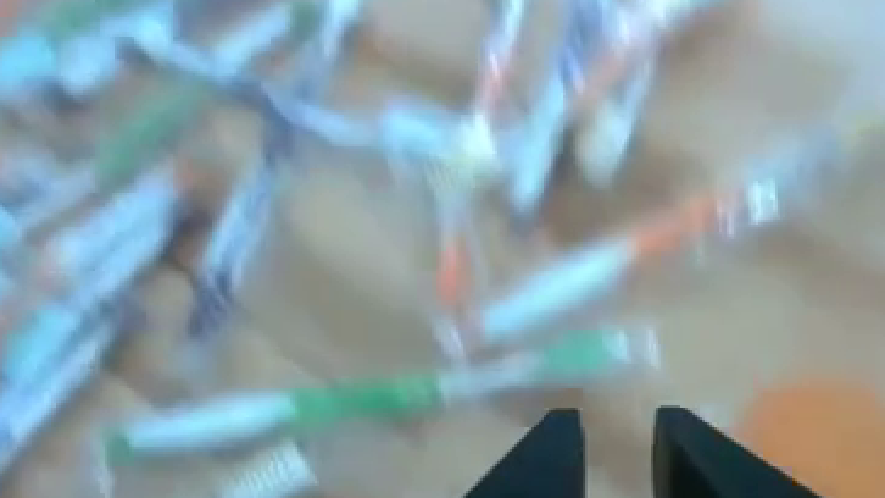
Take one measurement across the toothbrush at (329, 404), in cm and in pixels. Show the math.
Physical size ≈ 19.8 cm
Endpoints: (106, 446), (655, 345)
Size in pixels = √((655 − 106)² + (446 − 345)²) = 558 px
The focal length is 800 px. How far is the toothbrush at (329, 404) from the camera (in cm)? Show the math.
Distance from the camera = focal length × physical size / size in pixels = 800 × 19.8 / 558 = 28.4 cm
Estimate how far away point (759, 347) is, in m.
0.271
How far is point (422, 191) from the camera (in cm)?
31.3
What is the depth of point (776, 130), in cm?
30.6
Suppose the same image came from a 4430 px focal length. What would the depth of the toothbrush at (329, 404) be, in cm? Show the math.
Distance from the camera = focal length × physical size / size in pixels = 4430 × 19.8 / 558 = 157.2 cm
